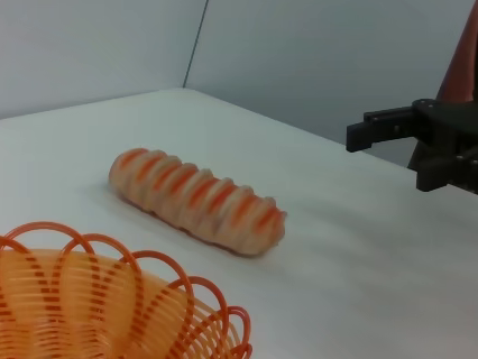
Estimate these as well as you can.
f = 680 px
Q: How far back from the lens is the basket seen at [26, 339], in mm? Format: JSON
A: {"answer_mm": 324}
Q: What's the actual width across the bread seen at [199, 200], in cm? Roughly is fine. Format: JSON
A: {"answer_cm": 5}
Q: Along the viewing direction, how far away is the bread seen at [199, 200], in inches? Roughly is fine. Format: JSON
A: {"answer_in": 19}
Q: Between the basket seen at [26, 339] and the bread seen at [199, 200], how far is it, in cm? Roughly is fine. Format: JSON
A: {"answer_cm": 20}
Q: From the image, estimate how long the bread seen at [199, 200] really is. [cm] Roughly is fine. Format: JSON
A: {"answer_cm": 14}
